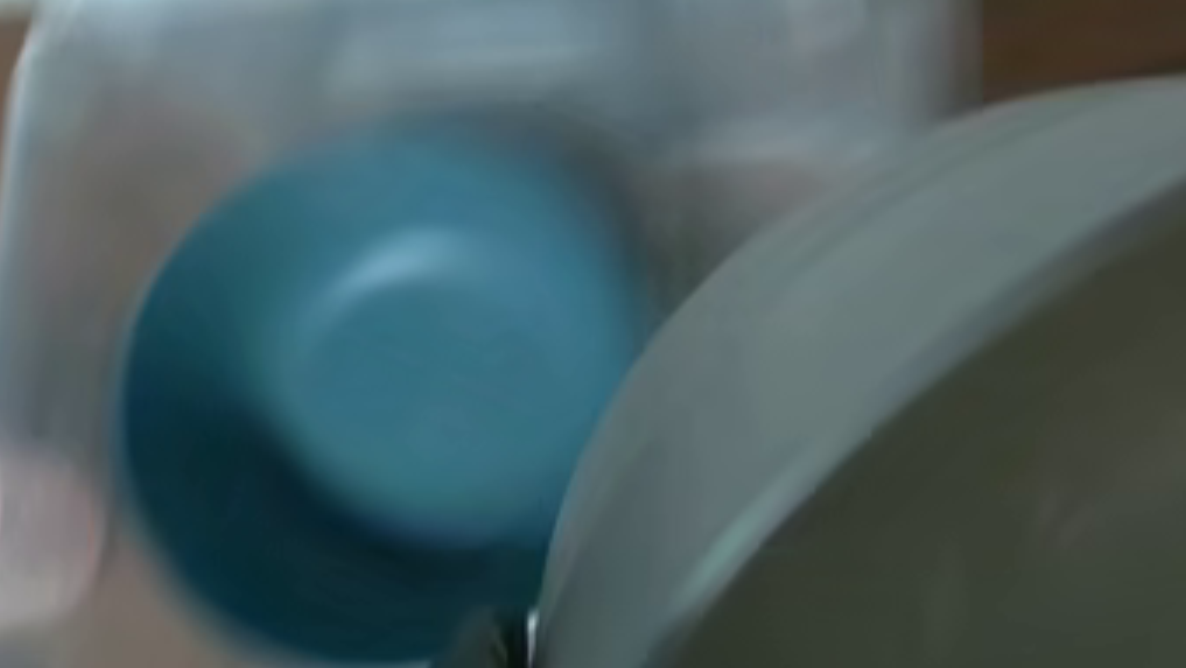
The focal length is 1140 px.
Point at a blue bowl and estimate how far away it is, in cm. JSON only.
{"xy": [390, 323], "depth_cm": 39.9}
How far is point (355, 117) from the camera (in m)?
0.47
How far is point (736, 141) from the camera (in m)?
0.43
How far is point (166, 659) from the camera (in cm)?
43.8
